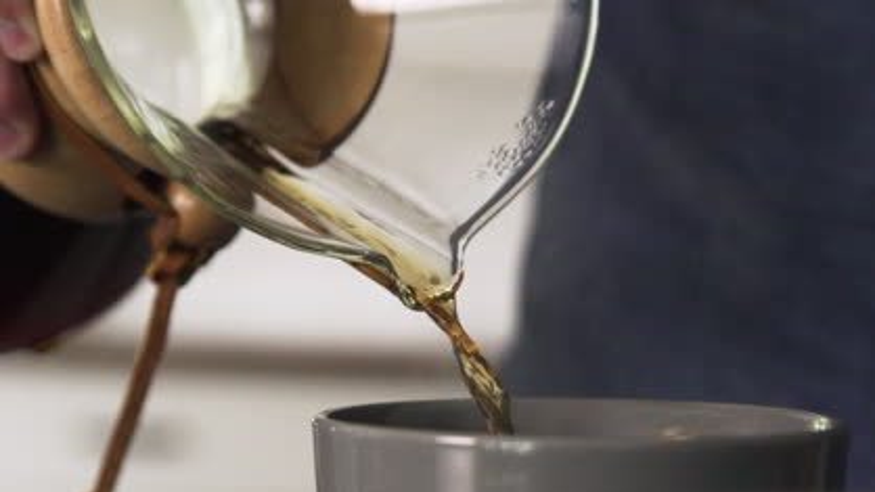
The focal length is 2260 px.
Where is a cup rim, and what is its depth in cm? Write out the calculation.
Position in the image: (543, 440)
Edge pixels: (312, 428), (844, 432)
Size in the image = sqrt((844 - 312)^2 + (432 - 428)^2) = 532 px
True size: about 8.0 cm
Distance from the camera = focal length * true size / size in the image = 2260 * 8.0 / 532 = 34.0 cm
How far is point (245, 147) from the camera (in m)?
0.410
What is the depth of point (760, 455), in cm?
32.6
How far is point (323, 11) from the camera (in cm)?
42.1
